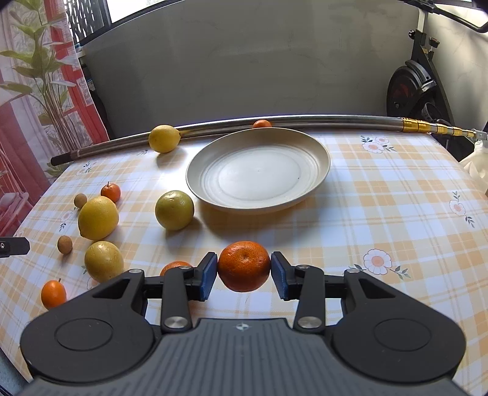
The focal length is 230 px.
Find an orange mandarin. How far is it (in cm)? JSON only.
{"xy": [244, 266], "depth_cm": 12.4}
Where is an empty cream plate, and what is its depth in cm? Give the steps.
Location: (259, 171)
Endpoints: (185, 179), (331, 162)
Apparent span = sqrt((331 - 185)**2 + (179 - 162)**2) = 147 px
Physical span ~ 18.9 cm
Depth = focal length * physical span / apparent span = 230 * 18.9 / 147 = 29.6 cm
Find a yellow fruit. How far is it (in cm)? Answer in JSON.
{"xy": [104, 261], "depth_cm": 19.6}
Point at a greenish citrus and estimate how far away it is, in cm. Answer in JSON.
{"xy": [174, 210], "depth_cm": 24.4}
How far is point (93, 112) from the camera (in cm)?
83.7
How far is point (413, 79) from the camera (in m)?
0.74
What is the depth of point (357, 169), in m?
0.30
